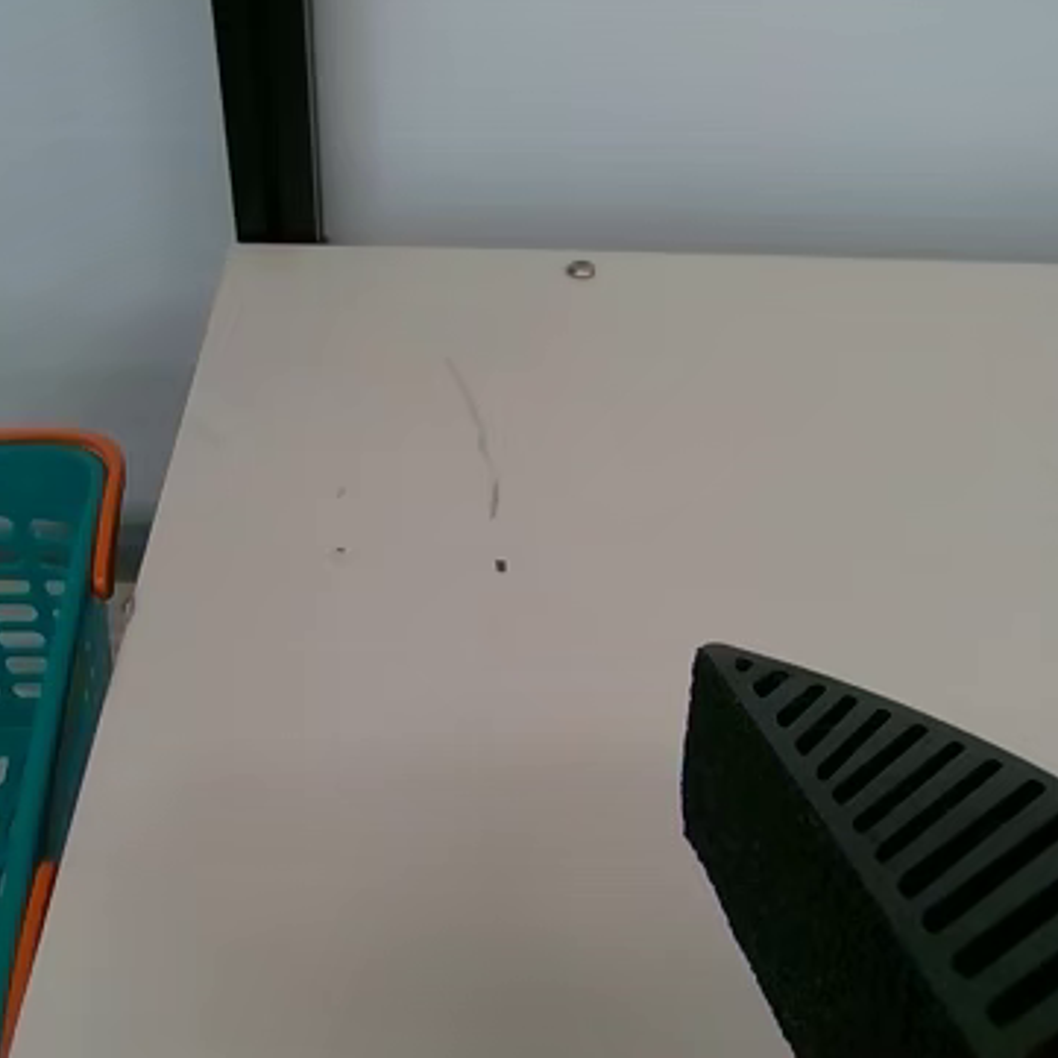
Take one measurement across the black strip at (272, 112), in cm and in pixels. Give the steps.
Actual size ≈ 4.0 cm
Opposite edges: (224, 115), (312, 110)
Size in pixels = √((312 - 224)² + (115 - 110)²) = 88 px
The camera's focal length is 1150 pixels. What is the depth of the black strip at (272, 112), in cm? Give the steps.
Distance = focal length · actual size / size in pixels = 1150 · 4.0 / 88 = 52.3 cm
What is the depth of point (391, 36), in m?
0.53
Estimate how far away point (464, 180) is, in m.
0.58
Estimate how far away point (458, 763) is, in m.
0.35
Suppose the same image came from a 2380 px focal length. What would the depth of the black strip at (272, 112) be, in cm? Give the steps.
Distance = focal length · actual size / size in pixels = 2380 · 4.0 / 88 = 108.2 cm
